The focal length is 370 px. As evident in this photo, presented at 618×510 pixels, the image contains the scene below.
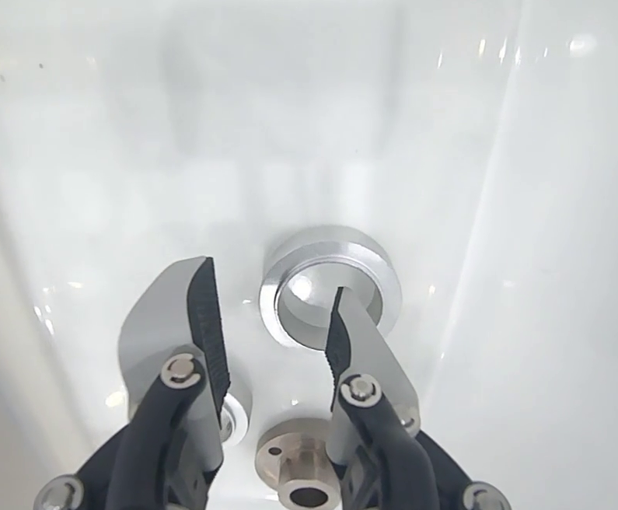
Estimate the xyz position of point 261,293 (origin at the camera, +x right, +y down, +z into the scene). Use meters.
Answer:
(-0.017, 0.014, 0.133)

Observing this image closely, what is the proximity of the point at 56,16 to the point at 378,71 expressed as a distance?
95 millimetres

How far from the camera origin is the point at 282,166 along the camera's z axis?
12.6 cm

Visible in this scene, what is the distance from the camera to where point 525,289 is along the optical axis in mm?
145

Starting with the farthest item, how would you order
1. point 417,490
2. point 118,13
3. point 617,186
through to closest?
point 617,186 → point 118,13 → point 417,490

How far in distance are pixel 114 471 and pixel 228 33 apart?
11.6cm

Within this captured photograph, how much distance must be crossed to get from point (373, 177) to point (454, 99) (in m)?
0.031

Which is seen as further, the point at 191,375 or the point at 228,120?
the point at 228,120

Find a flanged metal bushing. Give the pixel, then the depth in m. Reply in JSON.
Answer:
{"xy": [298, 476], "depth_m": 0.161}

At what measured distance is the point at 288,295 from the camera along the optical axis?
143mm

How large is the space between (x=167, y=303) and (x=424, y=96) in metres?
0.096

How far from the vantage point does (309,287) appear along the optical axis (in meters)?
0.143

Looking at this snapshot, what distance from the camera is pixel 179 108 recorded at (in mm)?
117

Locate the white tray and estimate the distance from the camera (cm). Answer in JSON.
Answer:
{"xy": [253, 77], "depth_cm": 11.5}

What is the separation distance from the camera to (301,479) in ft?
0.522

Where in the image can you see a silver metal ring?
[357, 247]

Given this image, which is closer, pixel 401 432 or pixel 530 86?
pixel 401 432

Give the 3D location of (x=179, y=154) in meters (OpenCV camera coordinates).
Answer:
(-0.042, -0.033, 0.123)

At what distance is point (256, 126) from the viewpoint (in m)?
0.120

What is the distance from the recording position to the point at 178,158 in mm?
124
